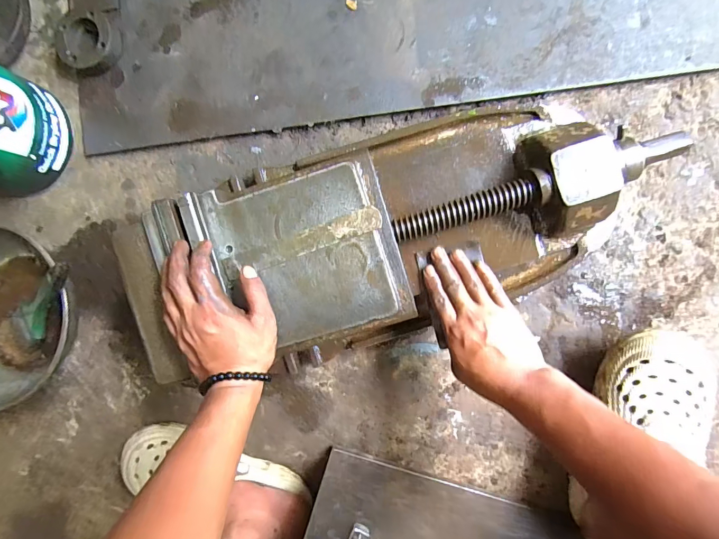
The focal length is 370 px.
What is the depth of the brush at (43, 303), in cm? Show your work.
Opposite edges: (58, 263), (29, 342)
Real size across the line of sight: about 10.8 cm
Apparent size = sqrt((58 - 29)^2 + (342 - 263)^2) = 84 px
Distance = focal length * real size / apparent size = 370 * 10.8 / 84 = 47.6 cm
